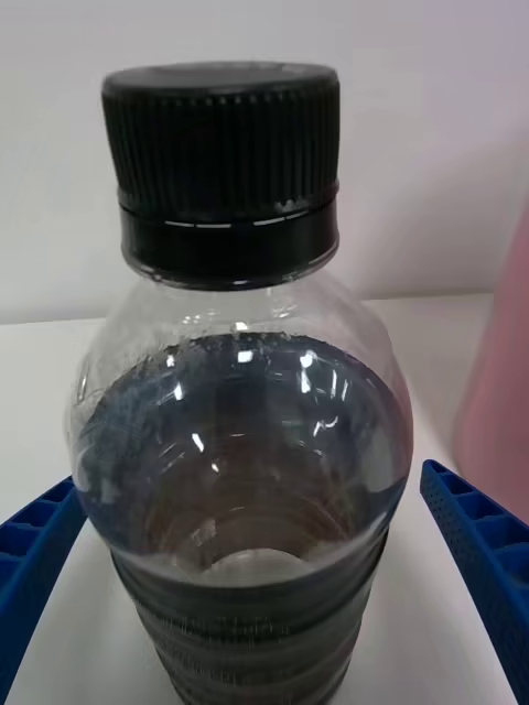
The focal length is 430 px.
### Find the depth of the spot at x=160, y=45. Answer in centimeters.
25.0 cm or so.

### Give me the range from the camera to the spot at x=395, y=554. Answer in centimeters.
The depth is 19.5 cm.

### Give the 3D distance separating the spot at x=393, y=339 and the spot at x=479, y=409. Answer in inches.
I get 4.9 in.

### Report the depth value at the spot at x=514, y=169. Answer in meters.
About 0.304 m.

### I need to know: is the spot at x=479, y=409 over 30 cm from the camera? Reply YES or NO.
NO

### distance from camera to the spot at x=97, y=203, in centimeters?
I'd estimate 30.3 cm.

